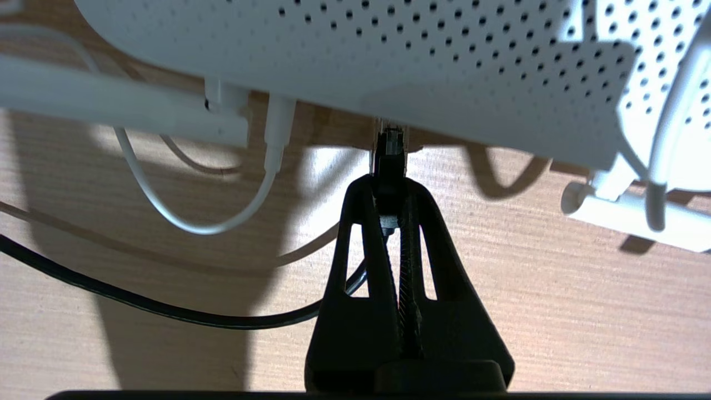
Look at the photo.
Estimate how far pixel 643,39 lies from pixel 225,300 in the physical scene. Roughly is fine. 19 centimeters
Estimate how far pixel 234,95 lies from pixel 189,343 in the physical scene. Roughly is fine. 16 centimeters
Estimate how far pixel 87,291 lies from pixel 634,39 in the physical scene. Roughly is fine. 24 centimeters
How far is pixel 234,95 from where the picture was taken? Roughly is fine. 11 centimeters.
How much farther into the scene does pixel 41,306 lie than pixel 643,39? Roughly is fine. By about 10 centimeters.
What's the distance from my viewpoint to pixel 87,291? Roughly is fine. Roughly 18 centimeters.
